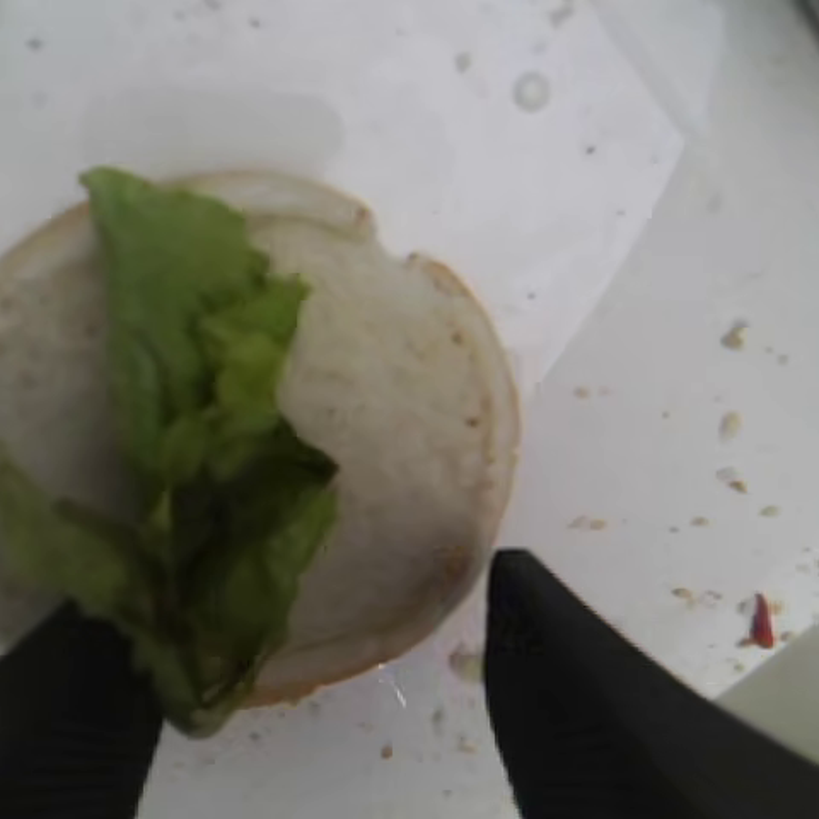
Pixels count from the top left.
To be level with the tray seen at (596, 222), the gripper must still advance 4.0cm.
Viewed through the wrist-mounted camera, the lettuce seen at (197, 470) is displaced vertically from the gripper's boresight by 2.4cm up.
For the arm to point straight at the tray seen at (596, 222), its up/down shift in the gripper's own frame is 4.8cm up.
With the gripper as reference, the tray seen at (596, 222) sits to the right.
